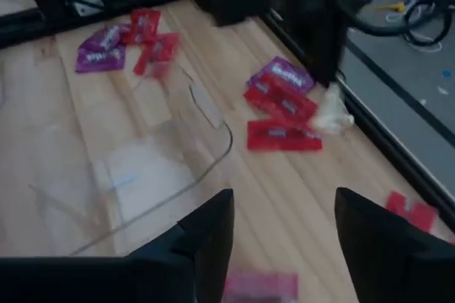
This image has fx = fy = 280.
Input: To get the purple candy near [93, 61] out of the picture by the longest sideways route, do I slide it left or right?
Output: right
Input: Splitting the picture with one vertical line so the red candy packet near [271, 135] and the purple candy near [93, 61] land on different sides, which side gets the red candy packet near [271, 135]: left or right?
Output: right
